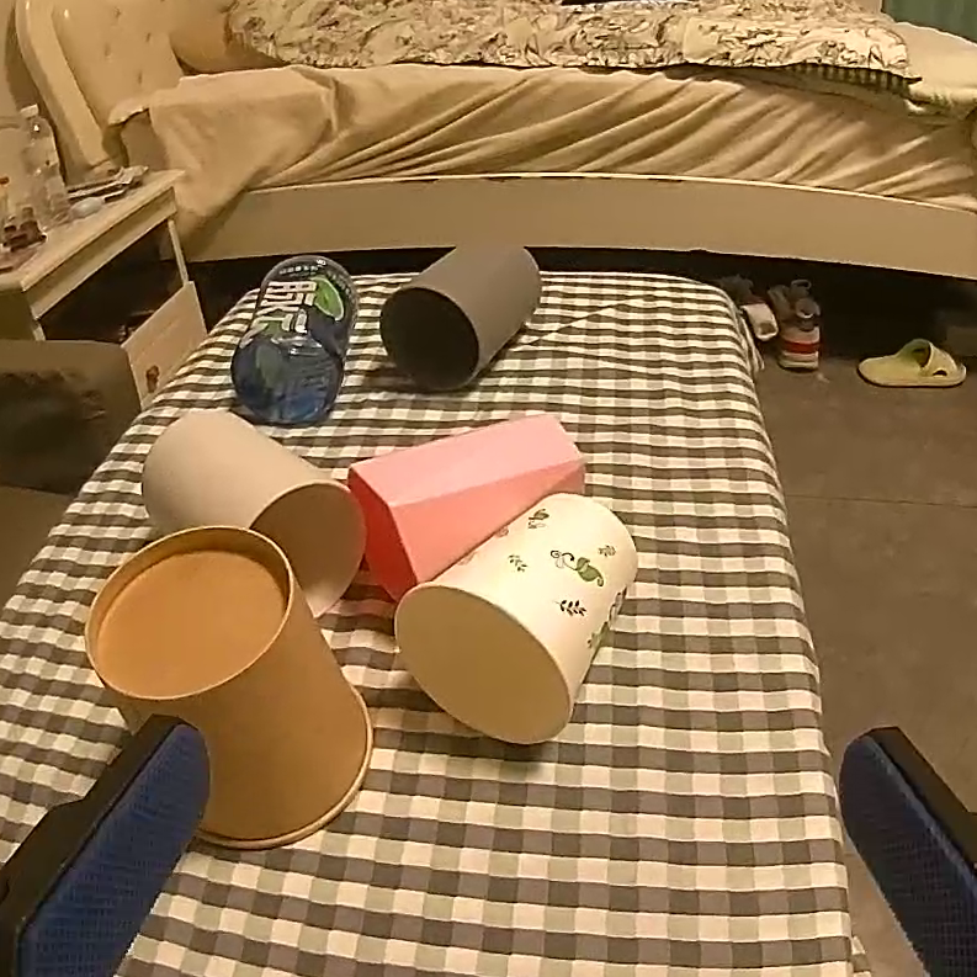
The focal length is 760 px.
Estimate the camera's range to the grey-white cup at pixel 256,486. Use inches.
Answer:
11.4 in
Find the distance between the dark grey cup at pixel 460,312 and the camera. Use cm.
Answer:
43.9 cm
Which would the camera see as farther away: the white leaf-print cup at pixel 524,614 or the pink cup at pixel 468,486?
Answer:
the pink cup
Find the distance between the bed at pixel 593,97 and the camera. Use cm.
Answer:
114.3 cm
